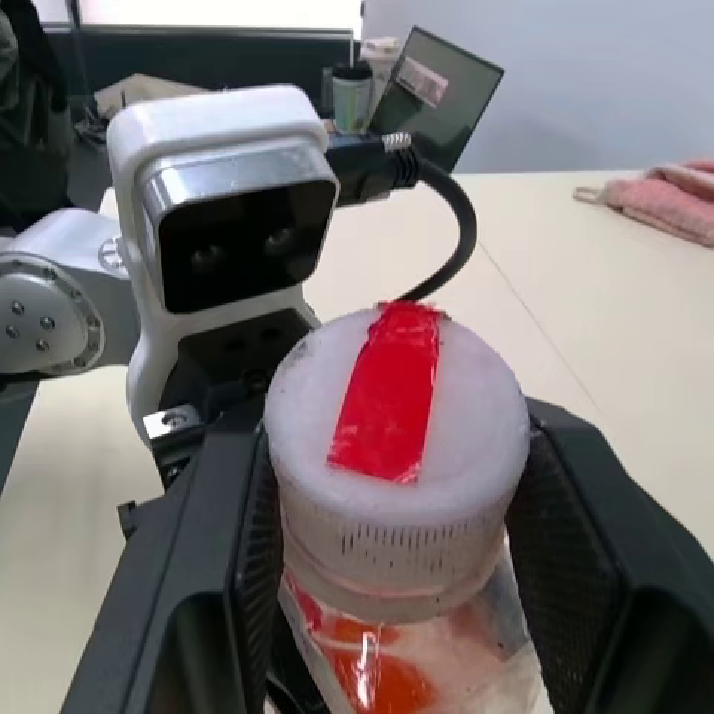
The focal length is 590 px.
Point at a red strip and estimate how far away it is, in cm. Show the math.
Position in the image: (387, 402)
Endpoints: (351, 378), (430, 400)
Size in pixels = √((430 − 351)² + (400 − 378)²) = 82 px
Real size ≈ 1.1 cm
Depth = focal length × real size / size in pixels = 590 × 1.1 / 82 = 7.9 cm
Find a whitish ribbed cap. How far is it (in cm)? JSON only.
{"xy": [387, 551], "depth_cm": 7.4}
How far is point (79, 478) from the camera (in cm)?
34.7
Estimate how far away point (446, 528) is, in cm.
7.1
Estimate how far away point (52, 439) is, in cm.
36.9
